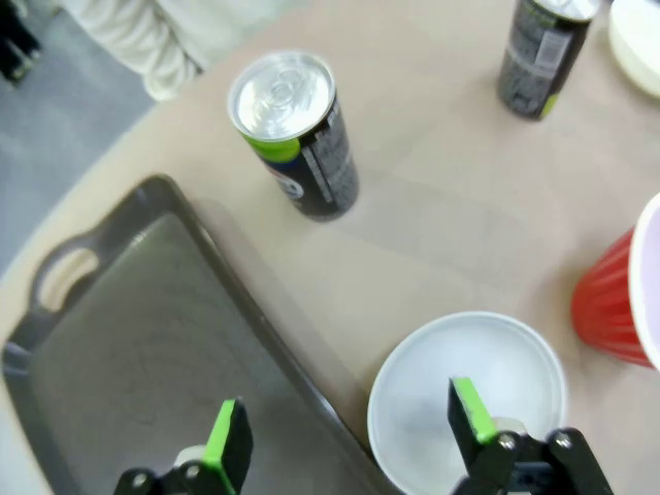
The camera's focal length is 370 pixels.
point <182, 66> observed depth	346 millimeters.
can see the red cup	Yes.
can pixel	<294, 133>
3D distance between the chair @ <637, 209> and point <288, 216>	Not in this picture.
